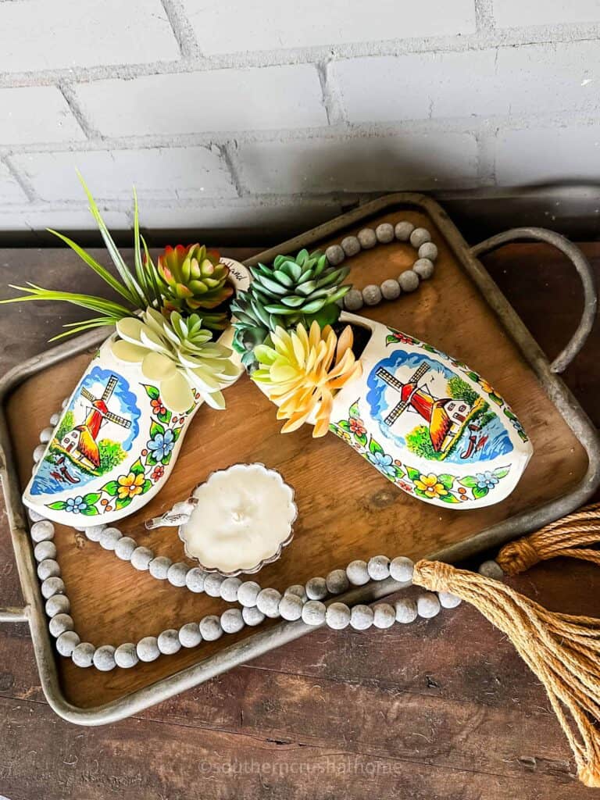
I'd like to know the distance between the white pillar candle at (239, 519) and the ceramic dutch clog at (112, 441). (in inches) Number only.
4.0
Tell me the distance from the viewpoint to the white pillar candle. (in inches) Number only.
30.5
How far is the spot at (494, 545) located from the spot at (515, 208), in inches? Number only.
11.0
Report the depth value at the ceramic dutch clog at (112, 441). (in inches) Number only.
30.2
I'd like to know the distance between the spot at (20, 105) and the spot at (476, 351). (in inches) Number only.
14.9
Estimate the distance from the camera to the spot at (476, 351). (in inches) Number only.
31.4
Would you say the spot at (20, 105) sits under 20 inches away from the camera?
no
